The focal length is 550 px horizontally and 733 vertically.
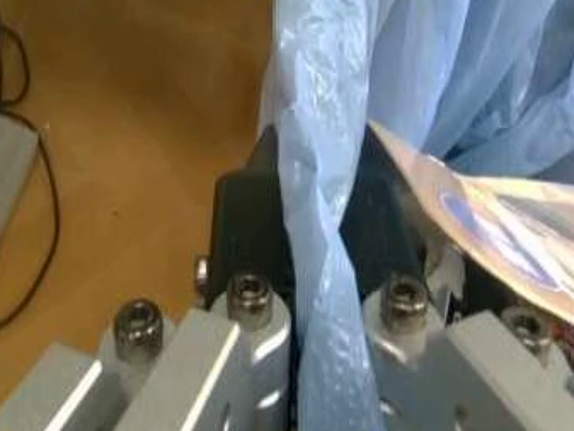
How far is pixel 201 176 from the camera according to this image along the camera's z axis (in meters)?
1.117

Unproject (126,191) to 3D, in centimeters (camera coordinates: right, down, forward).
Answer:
(-30.6, -3.4, 103.7)

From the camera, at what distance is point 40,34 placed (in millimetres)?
1086

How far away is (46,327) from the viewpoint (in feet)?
2.898

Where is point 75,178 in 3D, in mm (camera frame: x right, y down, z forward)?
(-394, -52, 1003)

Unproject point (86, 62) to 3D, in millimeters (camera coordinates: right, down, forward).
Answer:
(-418, -238, 1108)

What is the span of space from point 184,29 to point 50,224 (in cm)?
48.6

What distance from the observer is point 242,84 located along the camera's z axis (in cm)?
125.8

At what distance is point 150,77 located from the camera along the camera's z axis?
1.160 meters

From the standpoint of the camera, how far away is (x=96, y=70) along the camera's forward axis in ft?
3.649

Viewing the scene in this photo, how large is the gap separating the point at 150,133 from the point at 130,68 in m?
0.129

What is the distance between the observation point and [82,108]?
3.498 ft

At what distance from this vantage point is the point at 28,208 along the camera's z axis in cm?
94.4

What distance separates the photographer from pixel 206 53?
1252 mm
